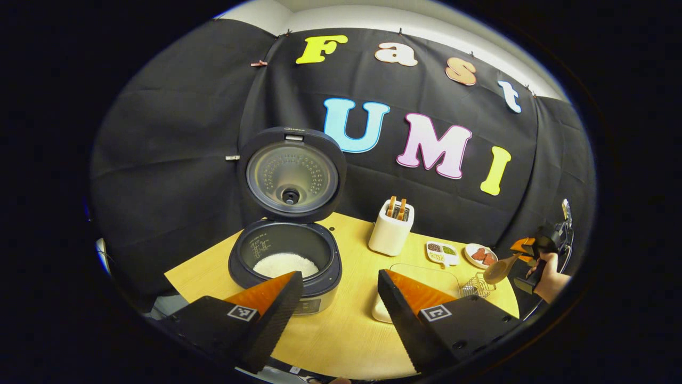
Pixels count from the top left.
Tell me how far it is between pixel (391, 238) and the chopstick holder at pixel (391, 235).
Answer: 1.2 centimeters.
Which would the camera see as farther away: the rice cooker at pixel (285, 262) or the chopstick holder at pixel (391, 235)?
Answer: The chopstick holder.
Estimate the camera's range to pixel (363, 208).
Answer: 85.2 centimeters.
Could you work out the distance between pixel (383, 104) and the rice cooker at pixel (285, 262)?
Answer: 84.8 centimeters.
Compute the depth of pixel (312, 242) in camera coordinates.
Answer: 41.4 centimeters.
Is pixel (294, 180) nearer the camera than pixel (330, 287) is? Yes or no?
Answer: No.
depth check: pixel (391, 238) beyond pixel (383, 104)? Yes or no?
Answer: No.
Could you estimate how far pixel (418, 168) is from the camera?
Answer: 73.9 centimeters.
